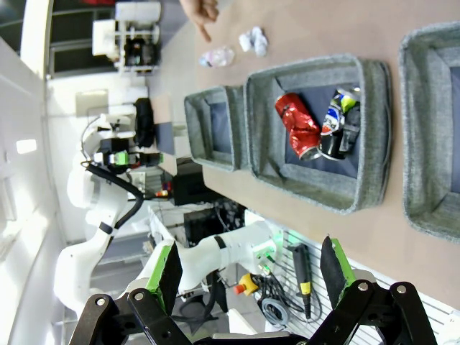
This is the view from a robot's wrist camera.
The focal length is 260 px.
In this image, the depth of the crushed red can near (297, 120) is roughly 46 cm.
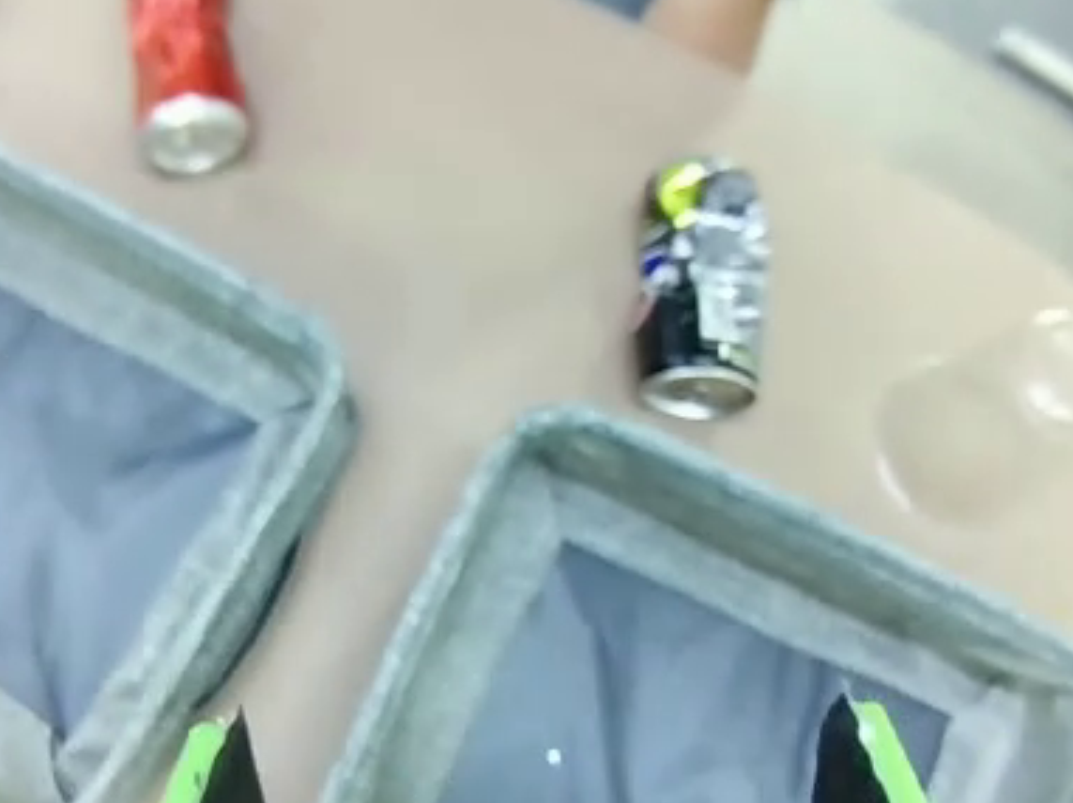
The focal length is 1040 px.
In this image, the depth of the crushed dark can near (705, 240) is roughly 44 cm.
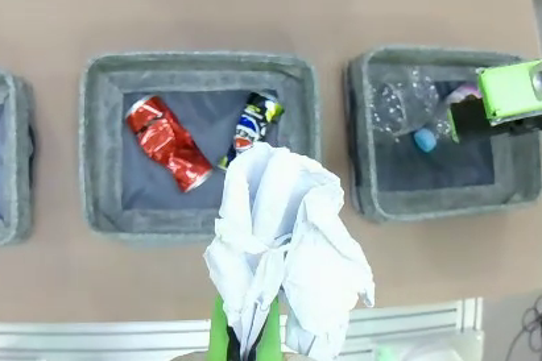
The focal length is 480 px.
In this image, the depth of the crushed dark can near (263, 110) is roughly 59 cm.
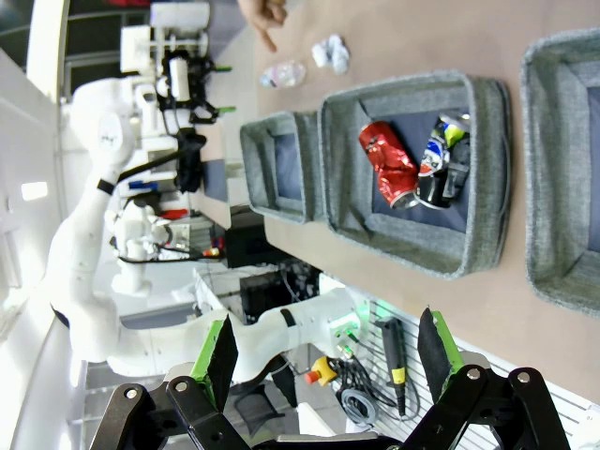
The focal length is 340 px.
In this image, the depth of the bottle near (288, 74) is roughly 69 cm.
